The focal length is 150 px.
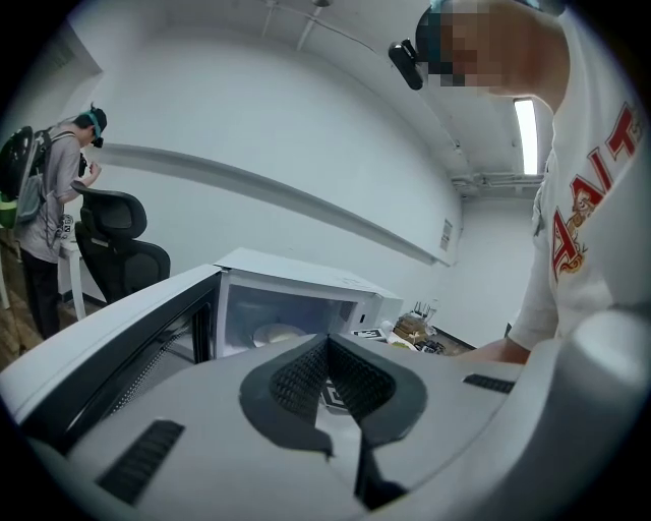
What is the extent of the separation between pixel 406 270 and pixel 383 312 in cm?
221.7

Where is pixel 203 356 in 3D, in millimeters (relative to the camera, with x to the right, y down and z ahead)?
(-206, 166, 195)

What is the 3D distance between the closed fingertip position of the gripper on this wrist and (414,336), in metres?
2.593

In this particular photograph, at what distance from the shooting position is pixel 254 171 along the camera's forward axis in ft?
3.279

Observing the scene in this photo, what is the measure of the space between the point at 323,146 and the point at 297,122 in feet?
1.016

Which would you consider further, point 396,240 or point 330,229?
point 396,240

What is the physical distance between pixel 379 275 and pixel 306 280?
1.874 meters

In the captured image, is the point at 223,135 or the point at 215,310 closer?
the point at 215,310

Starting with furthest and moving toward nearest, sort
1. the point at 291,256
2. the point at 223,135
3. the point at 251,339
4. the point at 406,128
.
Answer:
the point at 406,128 > the point at 291,256 > the point at 223,135 > the point at 251,339

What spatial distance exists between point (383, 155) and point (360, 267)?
1344 mm

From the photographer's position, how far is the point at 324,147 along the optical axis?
119.2 cm

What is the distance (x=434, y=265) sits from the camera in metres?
2.682

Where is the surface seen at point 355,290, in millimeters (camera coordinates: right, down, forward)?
(70, 71, 343)

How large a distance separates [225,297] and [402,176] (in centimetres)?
212.8

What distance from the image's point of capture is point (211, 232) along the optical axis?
1080 mm

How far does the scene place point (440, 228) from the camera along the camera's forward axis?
7.496 ft

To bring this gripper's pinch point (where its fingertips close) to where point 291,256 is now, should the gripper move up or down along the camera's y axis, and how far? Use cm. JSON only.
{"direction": "up", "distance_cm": 7.9}

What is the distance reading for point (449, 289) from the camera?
2792mm

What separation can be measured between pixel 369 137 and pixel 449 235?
94.26 inches

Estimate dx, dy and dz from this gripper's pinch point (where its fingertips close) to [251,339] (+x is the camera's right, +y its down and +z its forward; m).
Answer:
(-0.194, 0.151, 0.235)

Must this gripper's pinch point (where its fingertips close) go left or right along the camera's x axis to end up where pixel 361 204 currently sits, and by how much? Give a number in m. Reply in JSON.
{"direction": "right", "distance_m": 0.362}

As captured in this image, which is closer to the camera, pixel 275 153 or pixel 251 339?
pixel 251 339

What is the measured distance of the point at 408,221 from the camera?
1837 millimetres

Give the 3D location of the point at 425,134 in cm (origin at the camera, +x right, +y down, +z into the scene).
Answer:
(149.0, -184.7, 164.5)

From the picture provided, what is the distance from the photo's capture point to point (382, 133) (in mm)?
1427

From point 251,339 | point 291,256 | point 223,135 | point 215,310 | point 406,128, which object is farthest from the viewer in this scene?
point 406,128

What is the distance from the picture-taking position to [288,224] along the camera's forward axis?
135.5cm
